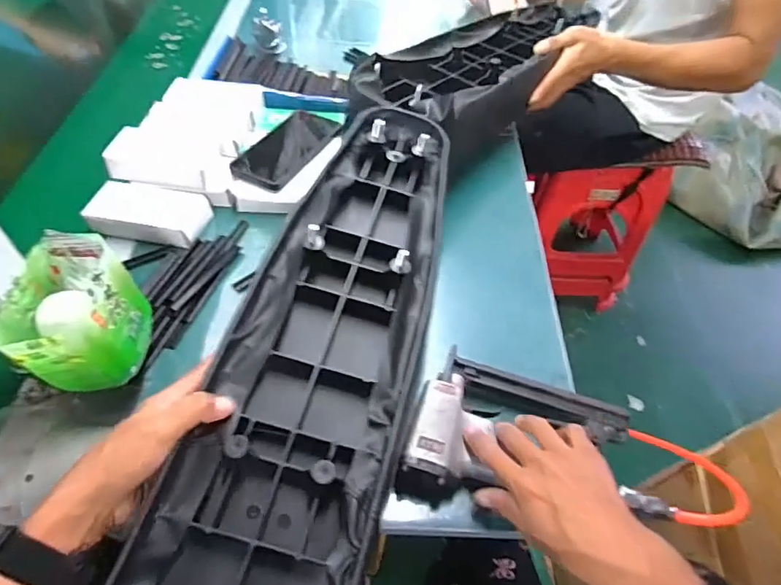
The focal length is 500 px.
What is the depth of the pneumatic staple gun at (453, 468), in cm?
44.2
